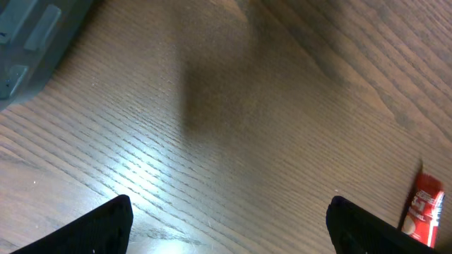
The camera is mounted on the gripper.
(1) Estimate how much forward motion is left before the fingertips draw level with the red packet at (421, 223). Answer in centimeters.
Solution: 8.6
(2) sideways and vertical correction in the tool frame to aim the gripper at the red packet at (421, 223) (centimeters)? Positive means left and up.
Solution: (-18.7, -10.7)
